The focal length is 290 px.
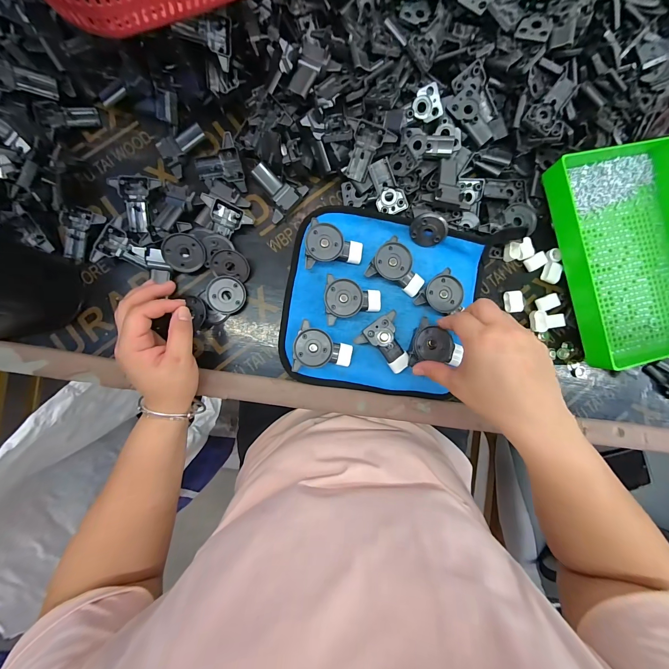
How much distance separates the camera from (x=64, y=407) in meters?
0.398

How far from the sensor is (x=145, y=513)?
0.941 feet

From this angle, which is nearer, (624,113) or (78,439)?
(624,113)

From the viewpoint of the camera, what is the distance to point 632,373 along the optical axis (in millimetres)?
355

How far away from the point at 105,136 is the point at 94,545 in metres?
0.448

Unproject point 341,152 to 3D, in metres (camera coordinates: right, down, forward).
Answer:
(0.008, -0.203, 0.328)

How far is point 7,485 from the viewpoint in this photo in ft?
1.276

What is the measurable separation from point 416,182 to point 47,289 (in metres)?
0.442

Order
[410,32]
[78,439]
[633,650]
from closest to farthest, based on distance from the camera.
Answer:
[633,650] → [410,32] → [78,439]

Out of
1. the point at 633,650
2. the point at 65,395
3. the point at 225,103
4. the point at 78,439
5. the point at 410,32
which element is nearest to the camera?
the point at 633,650

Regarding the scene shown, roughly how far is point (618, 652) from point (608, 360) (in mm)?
247

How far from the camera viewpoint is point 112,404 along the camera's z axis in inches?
19.27

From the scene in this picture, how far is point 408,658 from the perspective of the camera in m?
0.170

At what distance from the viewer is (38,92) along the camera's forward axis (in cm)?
31.9

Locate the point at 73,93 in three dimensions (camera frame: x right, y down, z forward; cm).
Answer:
(-29.7, -27.5, 33.4)

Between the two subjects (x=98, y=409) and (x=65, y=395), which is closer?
(x=65, y=395)

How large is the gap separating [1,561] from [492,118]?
0.796 m

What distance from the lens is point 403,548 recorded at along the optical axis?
8.45 inches

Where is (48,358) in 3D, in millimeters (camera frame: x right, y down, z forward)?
(-321, 27, 330)

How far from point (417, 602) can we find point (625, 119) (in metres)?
0.545

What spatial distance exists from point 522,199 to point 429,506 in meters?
0.369

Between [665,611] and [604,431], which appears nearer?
[665,611]

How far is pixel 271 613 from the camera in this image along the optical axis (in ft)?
0.610
